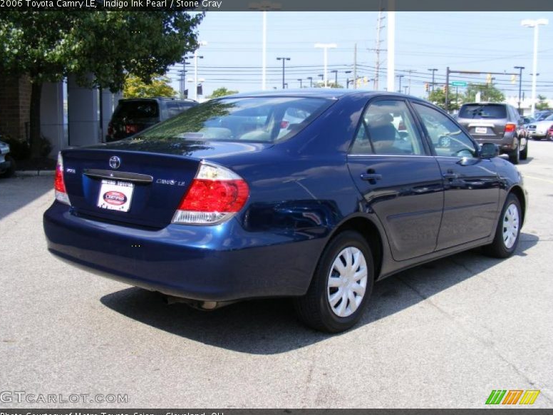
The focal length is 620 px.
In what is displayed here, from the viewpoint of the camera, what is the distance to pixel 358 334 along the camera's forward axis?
4323mm

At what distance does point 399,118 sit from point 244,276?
225cm

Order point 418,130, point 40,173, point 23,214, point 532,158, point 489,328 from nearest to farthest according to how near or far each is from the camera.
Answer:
point 489,328
point 418,130
point 23,214
point 40,173
point 532,158

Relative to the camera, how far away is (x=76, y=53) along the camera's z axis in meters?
12.0

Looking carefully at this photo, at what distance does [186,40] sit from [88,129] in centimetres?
715

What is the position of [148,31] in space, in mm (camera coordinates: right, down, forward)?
(-2676, -3689, 12933)

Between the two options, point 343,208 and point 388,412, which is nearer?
point 388,412

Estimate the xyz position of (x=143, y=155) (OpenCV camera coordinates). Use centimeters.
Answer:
(-83, -32, 386)

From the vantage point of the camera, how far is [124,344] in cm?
400

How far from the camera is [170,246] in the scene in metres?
3.60

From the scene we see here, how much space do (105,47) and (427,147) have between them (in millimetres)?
9031

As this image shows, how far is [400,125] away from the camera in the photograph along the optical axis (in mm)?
5104

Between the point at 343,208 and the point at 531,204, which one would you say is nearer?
the point at 343,208

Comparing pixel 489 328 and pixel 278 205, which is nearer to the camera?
pixel 278 205

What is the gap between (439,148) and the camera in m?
5.51

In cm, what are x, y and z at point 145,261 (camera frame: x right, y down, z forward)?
(-79, 32, 370)

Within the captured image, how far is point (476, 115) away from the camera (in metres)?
17.6

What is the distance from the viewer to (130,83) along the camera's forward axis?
2798 centimetres

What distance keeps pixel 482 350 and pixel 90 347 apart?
2.55 m

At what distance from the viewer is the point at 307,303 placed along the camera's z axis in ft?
13.4

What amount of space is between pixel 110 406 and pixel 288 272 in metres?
1.28

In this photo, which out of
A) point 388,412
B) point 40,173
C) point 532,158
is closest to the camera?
point 388,412

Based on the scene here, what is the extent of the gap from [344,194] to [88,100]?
57.5 feet
